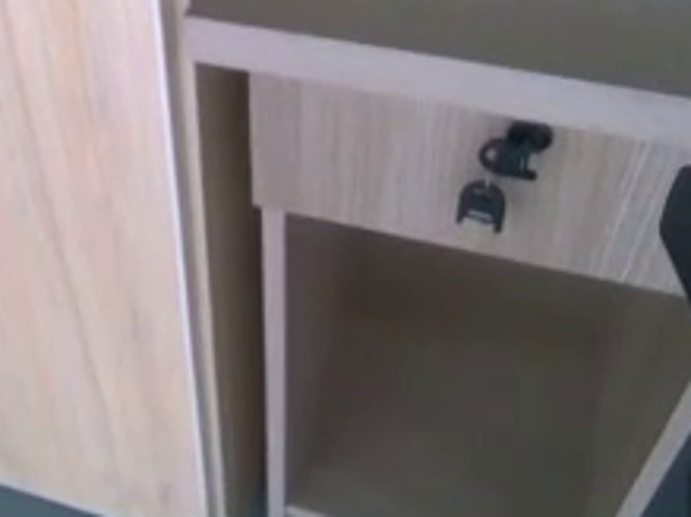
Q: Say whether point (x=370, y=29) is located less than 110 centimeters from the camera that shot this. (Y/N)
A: Y
